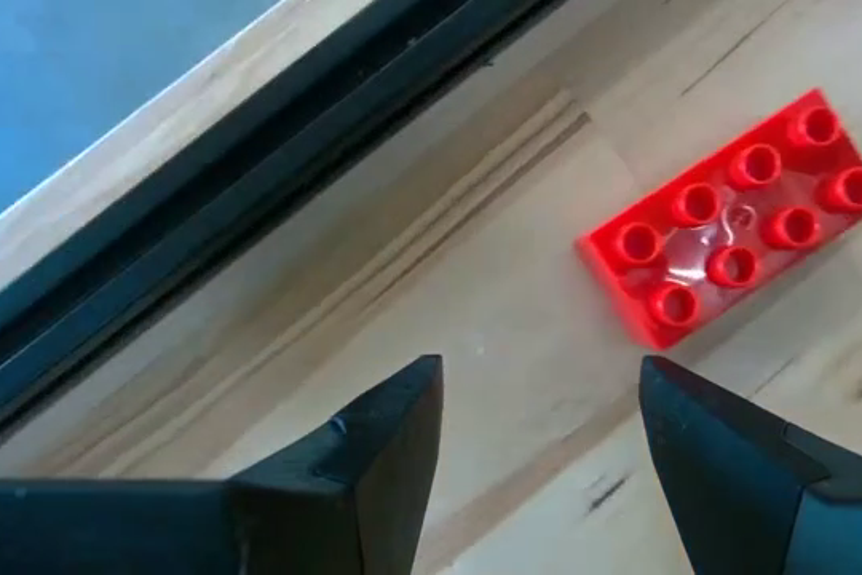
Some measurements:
[request] Is the gripper more to the left than the black frame rail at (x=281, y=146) is? (yes/no)
[reply] No.
[request] In the left-right direction, how far is the red block from the fingers?
[reply] Right 3.6 cm.
[request] From the tips of the fingers, how far forward along the approach axis is the red block?
[reply] Approximately 1.4 cm.
[request] How far must the end effector move forward until its tips are level with the black frame rail?
[reply] Approximately 2.1 cm.
